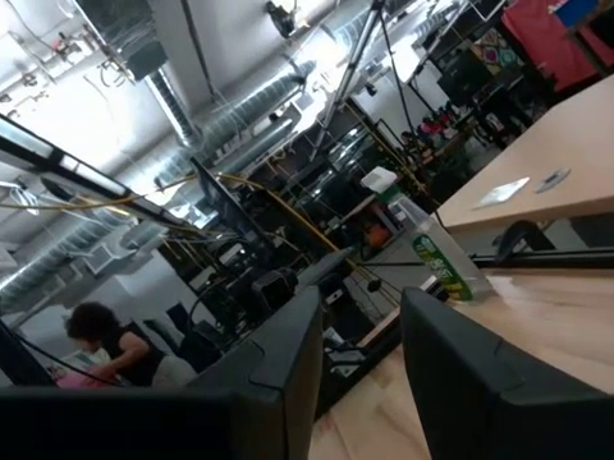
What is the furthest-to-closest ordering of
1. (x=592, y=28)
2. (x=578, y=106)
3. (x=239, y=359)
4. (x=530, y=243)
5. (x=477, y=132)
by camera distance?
(x=477, y=132) > (x=592, y=28) > (x=578, y=106) > (x=530, y=243) > (x=239, y=359)

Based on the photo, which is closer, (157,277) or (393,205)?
(393,205)

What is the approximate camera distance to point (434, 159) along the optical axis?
154.02 inches

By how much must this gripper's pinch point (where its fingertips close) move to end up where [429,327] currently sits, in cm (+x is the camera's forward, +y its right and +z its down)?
(-2.3, 1.1, 0.1)

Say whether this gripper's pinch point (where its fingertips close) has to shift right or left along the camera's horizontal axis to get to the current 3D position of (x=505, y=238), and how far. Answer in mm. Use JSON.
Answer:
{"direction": "right", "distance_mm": 325}

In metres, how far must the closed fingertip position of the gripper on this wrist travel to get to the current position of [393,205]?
0.60

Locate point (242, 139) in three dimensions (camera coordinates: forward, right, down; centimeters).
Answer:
(475.1, -72.8, -102.0)

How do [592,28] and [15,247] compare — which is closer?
[592,28]

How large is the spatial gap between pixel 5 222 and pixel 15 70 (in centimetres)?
176.1

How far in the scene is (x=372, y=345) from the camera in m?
0.80

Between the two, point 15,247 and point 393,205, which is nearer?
point 393,205

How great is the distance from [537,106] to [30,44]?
339.6 centimetres

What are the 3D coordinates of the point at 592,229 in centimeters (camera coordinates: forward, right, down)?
(60.2, 42.8, -0.1)

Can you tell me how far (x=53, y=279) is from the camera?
4196 millimetres

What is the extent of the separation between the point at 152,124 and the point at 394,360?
347.7cm

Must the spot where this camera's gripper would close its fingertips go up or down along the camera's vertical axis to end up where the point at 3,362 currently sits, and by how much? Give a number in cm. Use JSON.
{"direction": "down", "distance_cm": 18.8}

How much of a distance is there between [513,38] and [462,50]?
1.523ft

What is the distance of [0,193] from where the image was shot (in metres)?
3.17

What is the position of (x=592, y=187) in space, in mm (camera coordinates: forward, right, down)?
(573, 407, -61)

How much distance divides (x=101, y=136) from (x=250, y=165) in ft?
5.96

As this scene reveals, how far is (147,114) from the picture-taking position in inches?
136.41

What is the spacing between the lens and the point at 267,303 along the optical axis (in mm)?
626

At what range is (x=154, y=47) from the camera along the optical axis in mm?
2443

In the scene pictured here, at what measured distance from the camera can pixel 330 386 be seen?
0.75 metres

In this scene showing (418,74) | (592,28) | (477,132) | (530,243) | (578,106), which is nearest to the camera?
(530,243)

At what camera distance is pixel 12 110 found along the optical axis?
237.7cm

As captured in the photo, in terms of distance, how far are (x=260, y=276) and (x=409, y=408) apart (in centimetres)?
29.2
